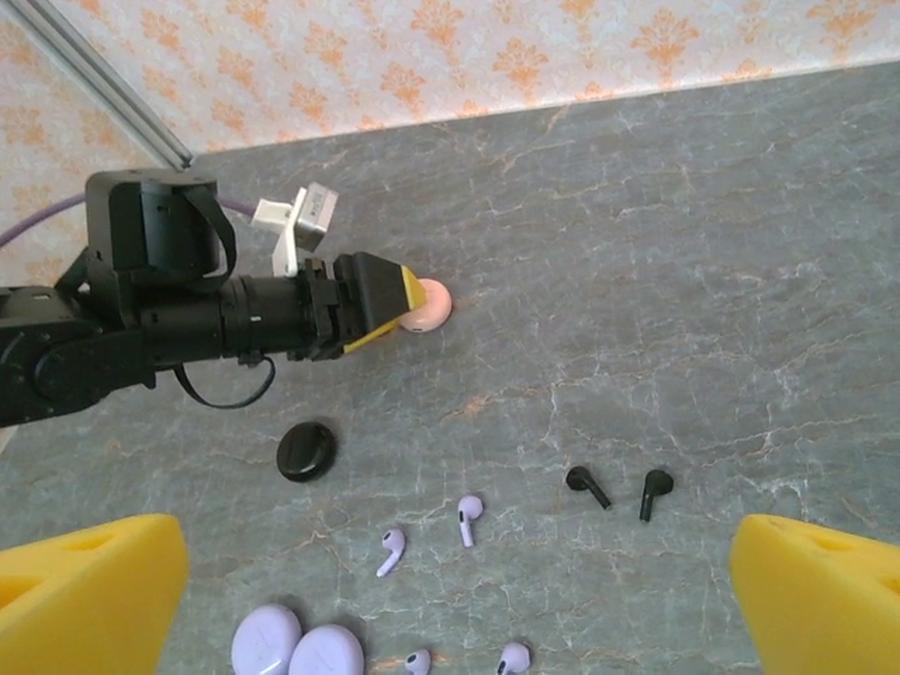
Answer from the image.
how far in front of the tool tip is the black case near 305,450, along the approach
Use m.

0.277

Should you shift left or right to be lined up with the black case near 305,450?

left

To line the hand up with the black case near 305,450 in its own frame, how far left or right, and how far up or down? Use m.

0.117 left; 0.198 down

